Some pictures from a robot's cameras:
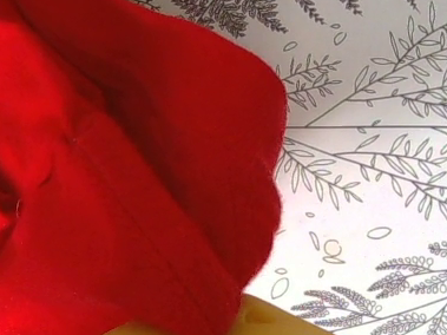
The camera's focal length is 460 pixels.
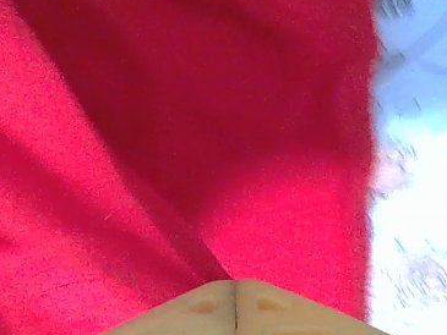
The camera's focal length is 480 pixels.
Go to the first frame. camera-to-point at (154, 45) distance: 13.5 cm
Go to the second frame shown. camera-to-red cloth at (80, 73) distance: 15.2 cm
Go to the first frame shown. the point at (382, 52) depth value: 15.6 cm
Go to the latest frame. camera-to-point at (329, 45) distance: 14.4 cm
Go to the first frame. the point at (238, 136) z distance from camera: 12.1 cm
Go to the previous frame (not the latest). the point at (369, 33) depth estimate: 15.6 cm
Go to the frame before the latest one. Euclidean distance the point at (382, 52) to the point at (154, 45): 7.8 cm
